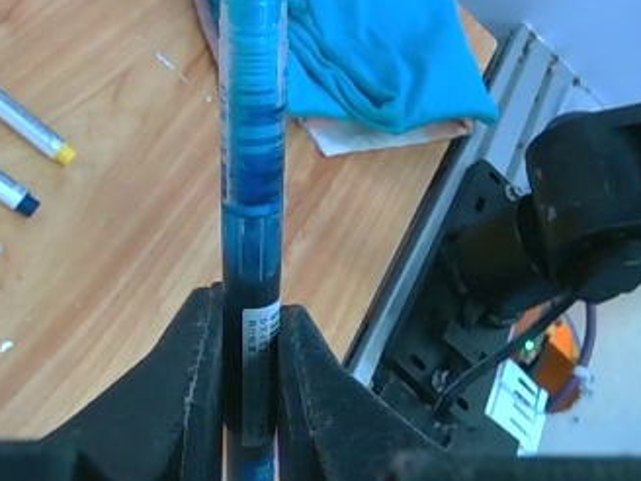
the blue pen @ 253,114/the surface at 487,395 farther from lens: The surface at 487,395.
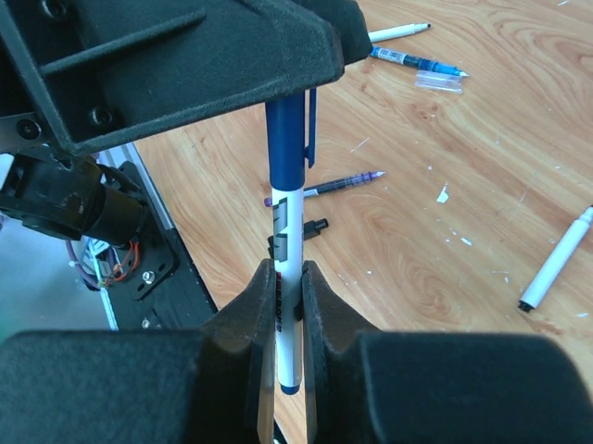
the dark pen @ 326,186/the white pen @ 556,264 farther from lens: The dark pen.
